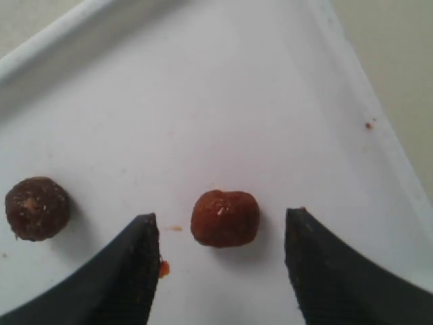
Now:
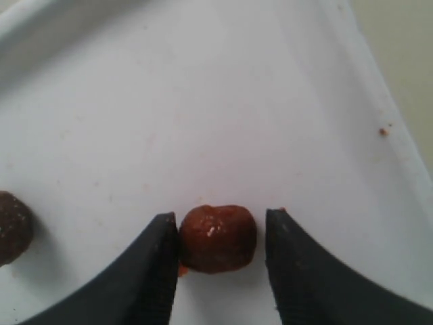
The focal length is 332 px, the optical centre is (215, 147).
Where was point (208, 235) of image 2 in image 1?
[218, 214]
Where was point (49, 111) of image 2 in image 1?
[85, 109]
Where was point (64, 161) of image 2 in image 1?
[96, 151]
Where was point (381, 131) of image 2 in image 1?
[367, 125]
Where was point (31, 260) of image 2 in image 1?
[67, 236]
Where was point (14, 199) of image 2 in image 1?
[54, 184]
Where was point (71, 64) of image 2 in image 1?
[103, 70]
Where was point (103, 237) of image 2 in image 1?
[128, 217]
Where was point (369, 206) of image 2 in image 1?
[357, 190]
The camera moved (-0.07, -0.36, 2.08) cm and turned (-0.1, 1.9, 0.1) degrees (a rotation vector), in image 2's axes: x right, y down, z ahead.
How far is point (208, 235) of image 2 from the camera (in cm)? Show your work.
In image 1: (218, 214)
Lens distortion: small
Without the rotation = (218, 214) rotated by (0.1, -1.9, -0.1) degrees = (207, 213)
Disparity in y = 213 - 235 = -22 px
Pixels from centre = 213 - 147 = 66 px
Depth = (focal length * move down - pixels from centre * move ahead) / disparity = (332 * (-0.36) - 66 * 2.08) / (-22) = (-119.52 - 137.28) / (-22) = -256.8 / (-22) = 11.7 cm
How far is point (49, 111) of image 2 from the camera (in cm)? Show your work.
In image 1: (85, 109)
Lens distortion: small
Without the rotation = (85, 109) rotated by (0.1, -1.9, -0.1) degrees = (72, 108)
Disparity in x = 72 - 49 = 23 px
Pixels from centre = 72 - 215 = -143 px
Depth = (focal length * move right - pixels from centre * move ahead) / disparity = (332 * (-0.07) - (-143) * 2.08) / 23 = (-23.24 - (-297.44)) / 23 = 274.2 / 23 = 11.9 cm
